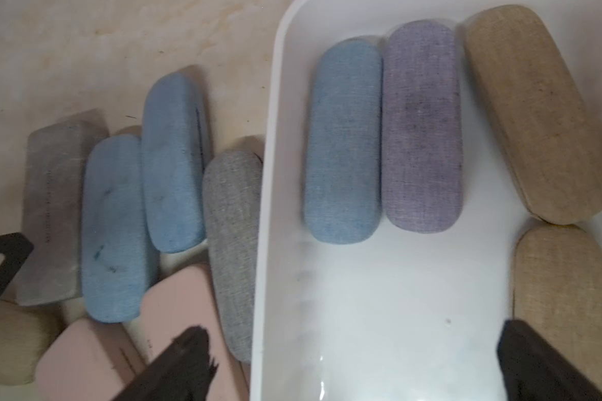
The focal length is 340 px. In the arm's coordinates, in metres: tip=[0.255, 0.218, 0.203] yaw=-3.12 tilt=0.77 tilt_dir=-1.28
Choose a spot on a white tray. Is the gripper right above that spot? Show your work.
White tray: at (378, 390)
Going straight down, the gripper lands at: (411, 296)
Offset right in the image ≈ -0.028 m
Offset up in the image ≈ -0.064 m
Image right, in the arm's axes = (cos(yaw), sin(yaw)) = (cos(-3.12), sin(-3.12)) = (-1.000, -0.022)
Image up, in the arm's axes = (-sin(yaw), cos(yaw)) = (0.022, -1.000)
Move = offset right · image right + offset up · image up = -0.028 · (-1.000, -0.022) + (-0.064) · (0.022, -1.000) = (0.027, 0.065) m
New position = tip + move = (0.255, 0.218) + (0.027, 0.065) = (0.282, 0.283) m
Length of the move = √(0.027² + 0.065²) = 0.070 m
Lined up (within 0.02 m)? 0.070 ≥ 0.02, so no
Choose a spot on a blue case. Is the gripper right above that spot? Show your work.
Blue case: at (173, 121)
Going straight down, the gripper lands at: (411, 296)
Offset right in the image ≈ -0.214 m
Offset up in the image ≈ 0.143 m
Image right, in the arm's axes = (cos(yaw), sin(yaw)) = (cos(-3.12), sin(-3.12)) = (-1.000, -0.022)
Image up, in the arm's axes = (-sin(yaw), cos(yaw)) = (0.022, -1.000)
Move = offset right · image right + offset up · image up = -0.214 · (-1.000, -0.022) + 0.143 · (0.022, -1.000) = (0.217, -0.138) m
New position = tip + move = (0.255, 0.218) + (0.217, -0.138) = (0.472, 0.080) m
Length of the move = √(0.217² + (-0.138)²) = 0.257 m
Lined up (within 0.02 m)? 0.257 ≥ 0.02, so no
